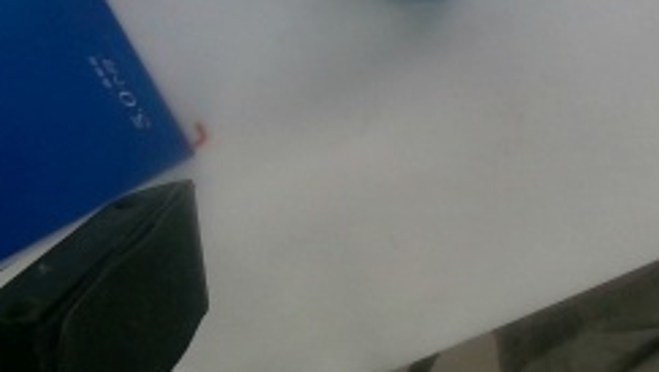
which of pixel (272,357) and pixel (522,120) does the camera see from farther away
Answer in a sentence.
Pixel (272,357) sits farther back.

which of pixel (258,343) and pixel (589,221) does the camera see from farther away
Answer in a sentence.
Pixel (258,343) sits farther back.

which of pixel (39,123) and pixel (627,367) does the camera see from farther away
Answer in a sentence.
Pixel (627,367) sits farther back.

